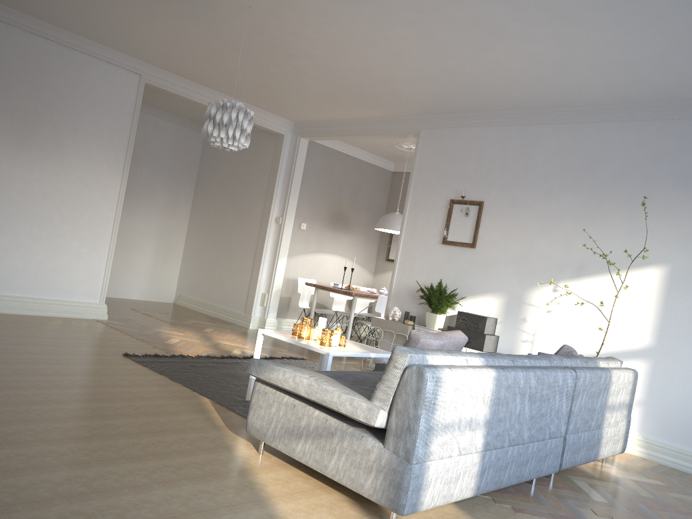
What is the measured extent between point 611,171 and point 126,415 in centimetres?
422

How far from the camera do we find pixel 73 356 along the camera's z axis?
4.51 metres

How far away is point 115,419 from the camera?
3.22 m

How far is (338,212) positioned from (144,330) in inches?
140

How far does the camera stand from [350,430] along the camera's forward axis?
104 inches

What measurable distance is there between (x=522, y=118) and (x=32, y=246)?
4917mm

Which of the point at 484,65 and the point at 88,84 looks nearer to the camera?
the point at 484,65

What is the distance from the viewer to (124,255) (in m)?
8.64

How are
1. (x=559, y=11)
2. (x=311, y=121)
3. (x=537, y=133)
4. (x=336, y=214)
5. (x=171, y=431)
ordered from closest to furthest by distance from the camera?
1. (x=171, y=431)
2. (x=559, y=11)
3. (x=537, y=133)
4. (x=311, y=121)
5. (x=336, y=214)

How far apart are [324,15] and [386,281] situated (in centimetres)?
551

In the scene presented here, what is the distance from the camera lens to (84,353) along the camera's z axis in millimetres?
4674

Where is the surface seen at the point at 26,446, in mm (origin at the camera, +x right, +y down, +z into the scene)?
(-1408, 782, 2642)

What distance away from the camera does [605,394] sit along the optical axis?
3.81m

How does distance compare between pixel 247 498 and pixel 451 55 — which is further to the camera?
pixel 451 55

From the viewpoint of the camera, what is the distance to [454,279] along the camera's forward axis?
6018mm

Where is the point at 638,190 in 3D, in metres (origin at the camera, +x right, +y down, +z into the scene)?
(2.40, -0.65, 4.91)

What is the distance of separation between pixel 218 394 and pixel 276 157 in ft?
14.8

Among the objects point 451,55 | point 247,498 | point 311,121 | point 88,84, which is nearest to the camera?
point 247,498

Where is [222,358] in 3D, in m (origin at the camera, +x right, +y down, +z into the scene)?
(-1.13, 0.82, 5.49)

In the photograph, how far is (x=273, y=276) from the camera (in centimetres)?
795

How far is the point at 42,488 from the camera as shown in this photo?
2.26 meters

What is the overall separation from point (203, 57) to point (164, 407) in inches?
144

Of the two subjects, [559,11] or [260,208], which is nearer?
[559,11]
